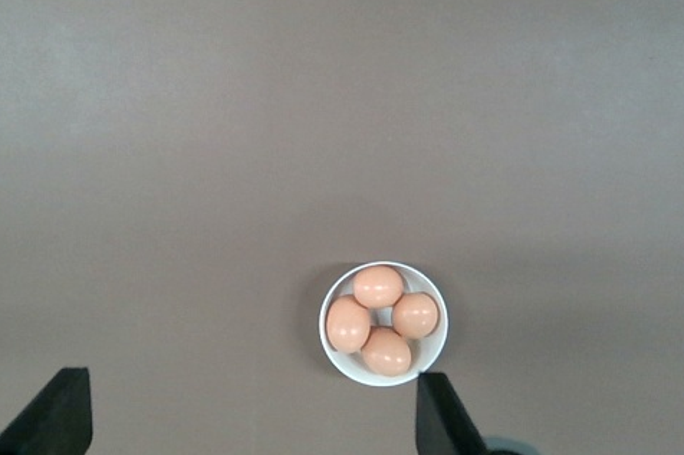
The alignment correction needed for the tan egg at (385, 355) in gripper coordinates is 9.7 cm to the right and 13.8 cm down.
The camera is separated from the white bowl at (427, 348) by 52.5 cm.
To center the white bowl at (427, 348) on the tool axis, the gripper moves 13.9 cm to the right and 13.9 cm down.
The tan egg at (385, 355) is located 36.9 cm from the end effector's fingertips.
